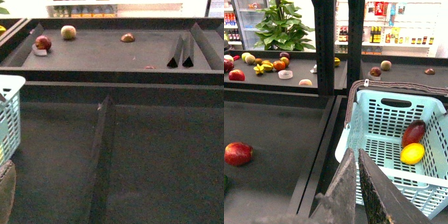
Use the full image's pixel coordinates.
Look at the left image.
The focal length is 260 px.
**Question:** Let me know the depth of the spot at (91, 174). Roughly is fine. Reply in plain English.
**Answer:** The camera is separated from the spot at (91, 174) by 59 cm.

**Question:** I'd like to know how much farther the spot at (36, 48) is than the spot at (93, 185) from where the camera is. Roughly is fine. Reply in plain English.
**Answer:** The camera's distance to the spot at (36, 48) is greater than its distance to the spot at (93, 185) by 70 cm.

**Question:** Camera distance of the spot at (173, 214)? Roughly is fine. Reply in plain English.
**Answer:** The distance between the lens and the spot at (173, 214) is 53 cm.

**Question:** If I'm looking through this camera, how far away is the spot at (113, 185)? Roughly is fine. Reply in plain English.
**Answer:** The distance from the camera to the spot at (113, 185) is 59 cm.

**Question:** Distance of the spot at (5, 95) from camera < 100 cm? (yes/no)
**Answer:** Yes

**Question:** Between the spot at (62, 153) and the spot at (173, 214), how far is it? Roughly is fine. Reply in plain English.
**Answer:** The distance from the spot at (173, 214) to the spot at (62, 153) is 31 cm.

